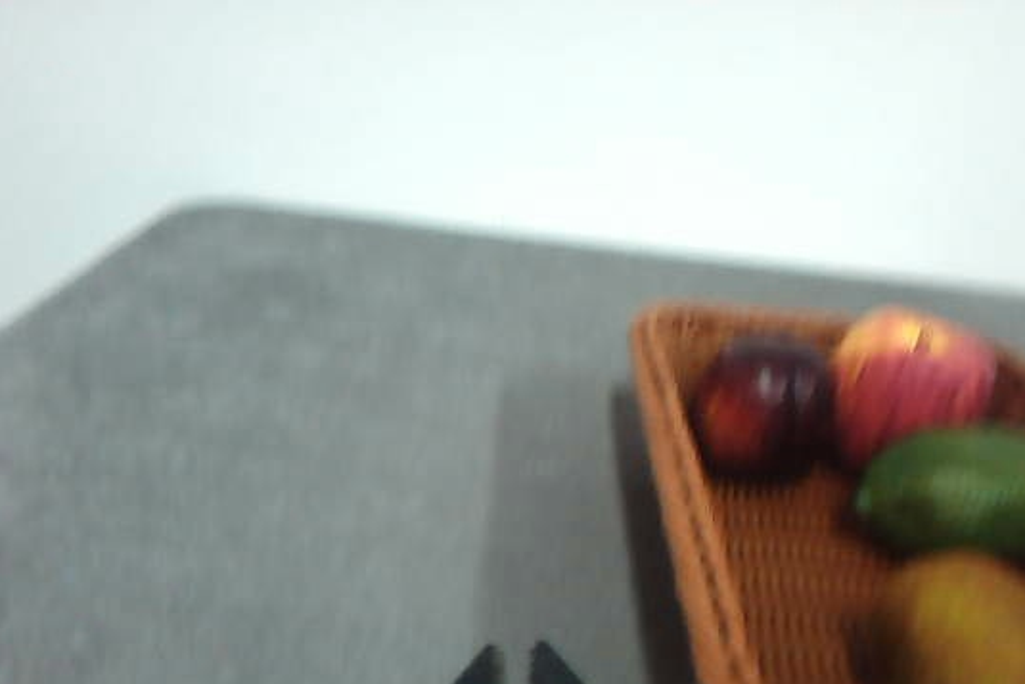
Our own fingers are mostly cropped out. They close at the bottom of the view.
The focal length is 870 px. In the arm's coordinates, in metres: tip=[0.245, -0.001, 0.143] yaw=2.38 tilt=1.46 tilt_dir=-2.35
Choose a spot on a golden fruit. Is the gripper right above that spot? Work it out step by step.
Golden fruit: at (978, 656)
Where the gripper would land: below the picture
Gap right in the picture ≈ 0.134 m
Gap up in the picture ≈ 0.096 m
Picture right, in the arm's axes = (cos(yaw), sin(yaw)) = (cos(2.38), sin(2.38)) = (-0.724, 0.690)
Picture up, in the arm's axes = (-sin(yaw), cos(yaw)) = (-0.690, -0.724)
Move = gap right × picture right + gap up × picture up = 0.134 × (-0.724, 0.690) + 0.096 × (-0.690, -0.724) = (-0.163, 0.023) m
Target = tip + move = (0.245, -0.001) + (-0.163, 0.023) = (0.082, 0.022) m
Distance to move = √((-0.163)² + 0.023²) = 0.165 m
Lined up (within 0.02 m)? 0.165 ≥ 0.02, so no
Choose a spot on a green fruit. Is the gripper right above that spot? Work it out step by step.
Green fruit: at (962, 491)
Where the gripper would land: below the picture
Gap right in the picture ≈ 0.171 m
Gap up in the picture ≈ 0.188 m
Picture right, in the arm's axes = (cos(yaw), sin(yaw)) = (cos(2.38), sin(2.38)) = (-0.724, 0.690)
Picture up, in the arm's axes = (-sin(yaw), cos(yaw)) = (-0.690, -0.724)
Move = gap right × picture right + gap up × picture up = 0.171 × (-0.724, 0.690) + 0.188 × (-0.690, -0.724) = (-0.254, -0.018) m
Target = tip + move = (0.245, -0.001) + (-0.254, -0.018) = (-0.009, -0.019) m
Distance to move = √((-0.254)² + (-0.018)²) = 0.255 m
Lined up (within 0.02 m)? 0.255 ≥ 0.02, so no
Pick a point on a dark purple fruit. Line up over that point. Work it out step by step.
Dark purple fruit: at (761, 405)
Where the gripper would land: below the picture
Gap right in the picture ≈ 0.105 m
Gap up in the picture ≈ 0.237 m
Picture right, in the arm's axes = (cos(yaw), sin(yaw)) = (cos(2.38), sin(2.38)) = (-0.724, 0.690)
Picture up, in the arm's axes = (-sin(yaw), cos(yaw)) = (-0.690, -0.724)
Move = gap right × picture right + gap up × picture up = 0.105 × (-0.724, 0.690) + 0.237 × (-0.690, -0.724) = (-0.240, -0.099) m
Target = tip + move = (0.245, -0.001) + (-0.240, -0.099) = (0.005, -0.100) m
Distance to move = √((-0.240)² + (-0.099)²) = 0.260 m
Lined up to begin with (within 0.02 m)? 0.260 ≥ 0.02, so no
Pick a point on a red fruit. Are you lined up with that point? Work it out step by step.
Red fruit: at (911, 382)
Where the gripper would land: below the picture
Gap right in the picture ≈ 0.168 m
Gap up in the picture ≈ 0.243 m
Picture right, in the arm's axes = (cos(yaw), sin(yaw)) = (cos(2.38), sin(2.38)) = (-0.724, 0.690)
Picture up, in the arm's axes = (-sin(yaw), cos(yaw)) = (-0.690, -0.724)
Move = gap right × picture right + gap up × picture up = 0.168 × (-0.724, 0.690) + 0.243 × (-0.690, -0.724) = (-0.289, -0.060) m
Target = tip + move = (0.245, -0.001) + (-0.289, -0.060) = (-0.044, -0.061) m
Distance to move = √((-0.289)² + (-0.060)²) = 0.295 m
Lined up (within 0.02 m)? 0.295 ≥ 0.02, so no
